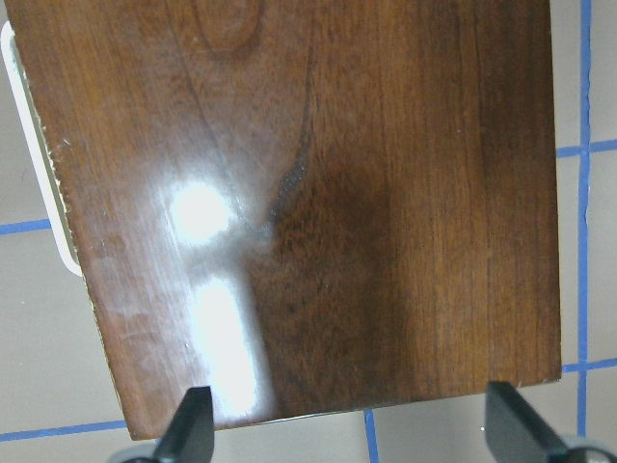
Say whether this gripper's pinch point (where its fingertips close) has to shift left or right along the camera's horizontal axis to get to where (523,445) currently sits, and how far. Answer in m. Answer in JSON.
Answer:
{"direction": "right", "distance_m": 0.044}

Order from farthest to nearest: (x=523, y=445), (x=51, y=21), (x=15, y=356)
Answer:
(x=15, y=356) > (x=51, y=21) > (x=523, y=445)

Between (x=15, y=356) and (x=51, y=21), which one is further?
(x=15, y=356)

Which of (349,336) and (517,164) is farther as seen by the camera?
(349,336)

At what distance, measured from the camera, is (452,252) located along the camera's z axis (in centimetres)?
25.9

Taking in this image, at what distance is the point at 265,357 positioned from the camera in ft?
0.894

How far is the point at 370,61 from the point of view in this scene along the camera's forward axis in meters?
0.235

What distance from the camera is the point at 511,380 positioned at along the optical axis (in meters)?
0.276

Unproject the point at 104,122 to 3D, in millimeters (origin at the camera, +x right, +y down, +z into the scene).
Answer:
(-110, -60, 239)

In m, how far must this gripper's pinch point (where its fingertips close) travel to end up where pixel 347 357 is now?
0.114

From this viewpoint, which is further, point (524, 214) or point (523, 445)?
point (524, 214)

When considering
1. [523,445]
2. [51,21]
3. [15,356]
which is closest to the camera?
[523,445]

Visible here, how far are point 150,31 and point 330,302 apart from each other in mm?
176

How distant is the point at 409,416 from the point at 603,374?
22.2cm

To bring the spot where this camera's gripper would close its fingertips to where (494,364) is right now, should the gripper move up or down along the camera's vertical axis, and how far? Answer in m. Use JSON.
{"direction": "down", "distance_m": 0.023}

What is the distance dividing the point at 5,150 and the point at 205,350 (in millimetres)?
329

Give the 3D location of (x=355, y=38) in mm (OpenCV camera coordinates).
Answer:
(23, -101, 232)

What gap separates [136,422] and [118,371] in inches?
1.39

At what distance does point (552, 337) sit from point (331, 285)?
0.138 meters

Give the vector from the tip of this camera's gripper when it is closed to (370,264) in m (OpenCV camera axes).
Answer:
(0.022, -0.039, 0.100)

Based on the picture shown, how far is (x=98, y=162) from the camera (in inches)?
9.60

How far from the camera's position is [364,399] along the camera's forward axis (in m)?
0.278

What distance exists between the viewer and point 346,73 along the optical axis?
0.236 metres

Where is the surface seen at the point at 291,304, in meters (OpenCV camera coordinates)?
(-0.012, 0.042, 0.266)

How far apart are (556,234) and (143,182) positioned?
236mm

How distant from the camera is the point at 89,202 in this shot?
0.248 metres

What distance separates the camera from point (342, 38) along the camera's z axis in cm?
23.2
